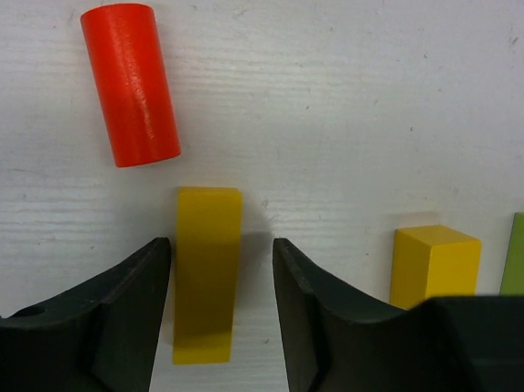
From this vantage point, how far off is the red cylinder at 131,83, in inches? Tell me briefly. Measured from the camera, the red cylinder at 131,83 is 4.5 inches away.
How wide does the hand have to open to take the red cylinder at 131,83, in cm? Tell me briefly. The width across the red cylinder at 131,83 works out to 2.3 centimetres.
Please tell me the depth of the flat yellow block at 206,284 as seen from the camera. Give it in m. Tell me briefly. From the viewpoint of this photo, the flat yellow block at 206,284 is 0.146 metres away.
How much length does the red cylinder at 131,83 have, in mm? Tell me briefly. Taking its longest dimension, the red cylinder at 131,83 measures about 49 millimetres.
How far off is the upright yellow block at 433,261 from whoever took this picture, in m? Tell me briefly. The upright yellow block at 433,261 sits 0.148 metres from the camera.
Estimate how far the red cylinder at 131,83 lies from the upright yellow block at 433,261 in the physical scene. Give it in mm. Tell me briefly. The upright yellow block at 433,261 and the red cylinder at 131,83 are 136 millimetres apart.
